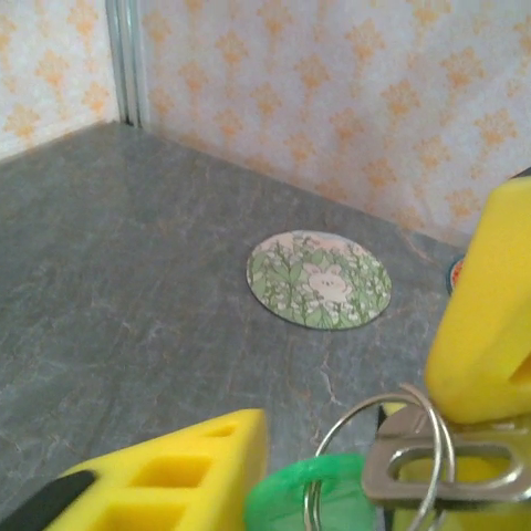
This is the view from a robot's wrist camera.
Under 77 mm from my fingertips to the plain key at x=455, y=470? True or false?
true

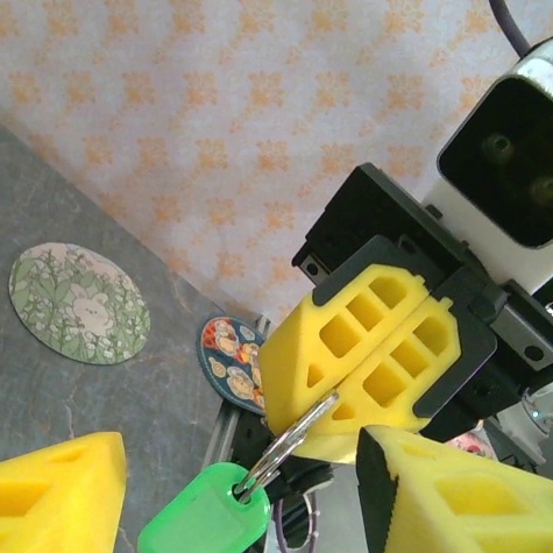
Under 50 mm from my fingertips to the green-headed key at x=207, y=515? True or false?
true

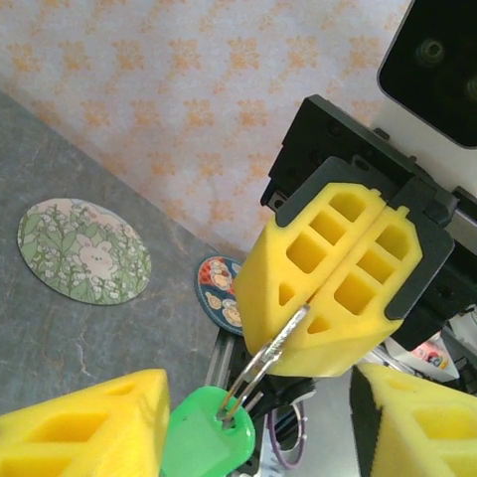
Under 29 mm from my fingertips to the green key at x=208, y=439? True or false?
true

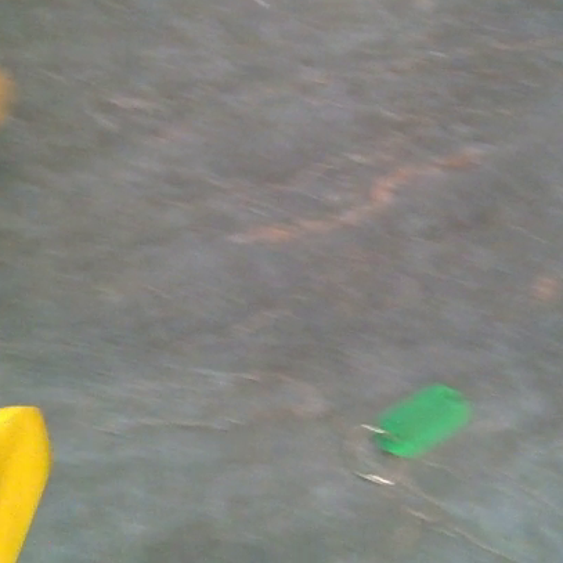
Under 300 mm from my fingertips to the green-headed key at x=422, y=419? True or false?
true

